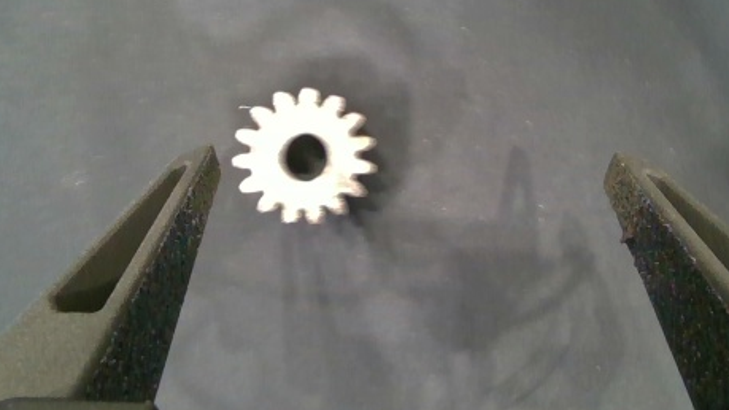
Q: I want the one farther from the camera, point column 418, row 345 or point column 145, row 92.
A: point column 418, row 345
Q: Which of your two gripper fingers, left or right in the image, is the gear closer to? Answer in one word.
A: Left
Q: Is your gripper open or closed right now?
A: Your gripper is open, with its two fingers spread wide apart.
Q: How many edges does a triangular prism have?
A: Nine edges
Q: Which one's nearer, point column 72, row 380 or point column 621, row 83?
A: point column 72, row 380
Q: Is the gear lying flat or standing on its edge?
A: The gear is lying flat.
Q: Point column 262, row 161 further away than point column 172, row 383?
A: no
